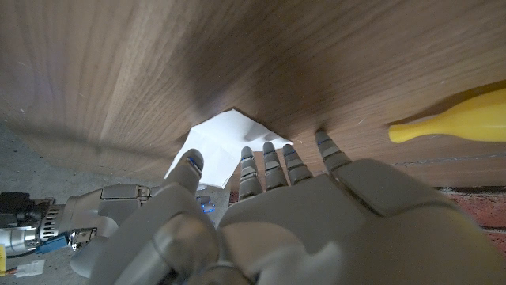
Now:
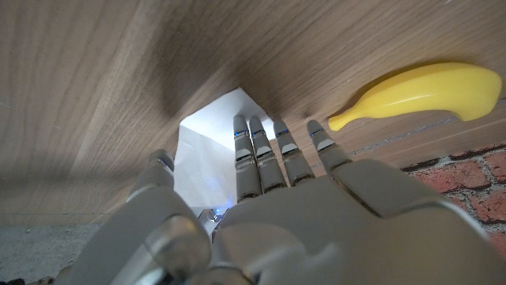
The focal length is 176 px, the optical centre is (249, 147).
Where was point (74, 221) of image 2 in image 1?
[110, 172]
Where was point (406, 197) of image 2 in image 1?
on the gripper
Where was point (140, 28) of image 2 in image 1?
out of view
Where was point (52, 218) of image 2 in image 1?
[92, 167]
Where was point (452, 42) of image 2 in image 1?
out of view
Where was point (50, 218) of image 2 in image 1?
[90, 167]
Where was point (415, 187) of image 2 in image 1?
on the gripper
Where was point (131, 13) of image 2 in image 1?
out of view
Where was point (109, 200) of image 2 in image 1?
[138, 163]
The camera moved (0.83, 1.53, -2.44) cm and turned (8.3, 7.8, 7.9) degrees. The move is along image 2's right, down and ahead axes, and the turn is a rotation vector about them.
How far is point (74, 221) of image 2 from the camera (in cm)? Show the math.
Match in image 1: (110, 172)
Lens distortion: small, but non-square pixels can throw off triangulation
Estimated depth ≈ 40.0 cm
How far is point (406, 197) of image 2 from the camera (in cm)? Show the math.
Match in image 1: it moves with the camera, so can't triangulate
Estimated depth ≈ 5.7 cm
